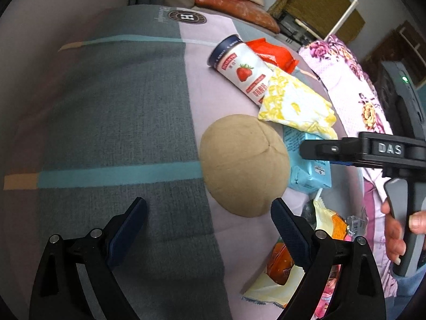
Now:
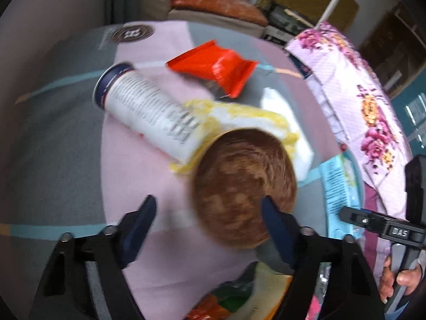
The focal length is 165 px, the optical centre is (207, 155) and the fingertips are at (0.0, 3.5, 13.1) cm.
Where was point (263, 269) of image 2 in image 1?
[317, 206]
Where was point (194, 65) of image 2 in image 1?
[257, 52]
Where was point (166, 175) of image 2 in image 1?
[252, 114]
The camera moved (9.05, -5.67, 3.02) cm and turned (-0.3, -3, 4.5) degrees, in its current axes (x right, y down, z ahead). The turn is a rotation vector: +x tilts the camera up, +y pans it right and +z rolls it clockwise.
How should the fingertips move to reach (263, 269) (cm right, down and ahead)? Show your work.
Match in image 1: (317, 206)
Lens distortion: too large to triangulate
Depth ≈ 11.6 cm
Right of the camera ≈ 5.0 cm
Down from the camera ≈ 10.2 cm
From the fingertips = (right, down, depth) - fingertips = (5.0, 10.2, 11.6) - (0.0, 3.5, 13.1) = (5.0, 6.7, -1.5) cm
Would the fingertips close on that exact spot? no
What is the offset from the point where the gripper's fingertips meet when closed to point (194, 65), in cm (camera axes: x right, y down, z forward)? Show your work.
Match in image 1: (257, 52)
Lens distortion: too large to triangulate
Depth ≈ 17.8 cm
Right of the camera ≈ -1.6 cm
Down from the camera ≈ -10.9 cm
From the fingertips = (right, down, depth) - fingertips = (-1.6, -10.9, 17.8) - (0.0, 3.5, 13.1) = (-1.6, -14.4, 4.7) cm
Would the fingertips close on that exact spot? no
